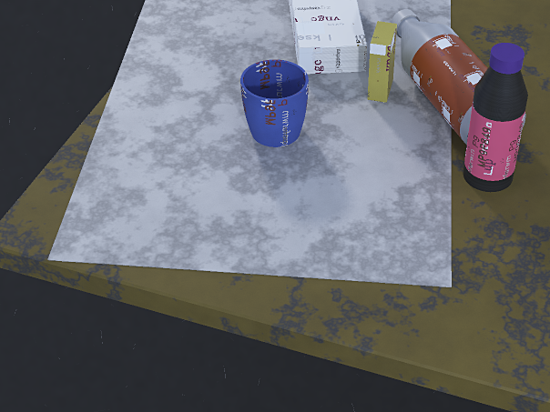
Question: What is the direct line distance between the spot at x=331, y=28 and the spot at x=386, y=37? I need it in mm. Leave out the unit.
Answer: 97

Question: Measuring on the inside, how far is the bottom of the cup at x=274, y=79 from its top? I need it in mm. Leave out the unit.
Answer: 64

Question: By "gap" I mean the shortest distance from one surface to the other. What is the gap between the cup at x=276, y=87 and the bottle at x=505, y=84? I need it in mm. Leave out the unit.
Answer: 163

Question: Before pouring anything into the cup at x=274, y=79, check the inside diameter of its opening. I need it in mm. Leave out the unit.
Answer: 61

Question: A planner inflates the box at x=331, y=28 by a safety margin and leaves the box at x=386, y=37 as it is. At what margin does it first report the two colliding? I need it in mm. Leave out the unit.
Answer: 13

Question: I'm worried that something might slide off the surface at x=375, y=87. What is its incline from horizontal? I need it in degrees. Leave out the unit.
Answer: 90

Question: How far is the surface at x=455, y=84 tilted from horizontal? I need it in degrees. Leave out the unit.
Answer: 40

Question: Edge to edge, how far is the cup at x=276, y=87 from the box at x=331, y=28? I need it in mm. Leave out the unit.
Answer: 68

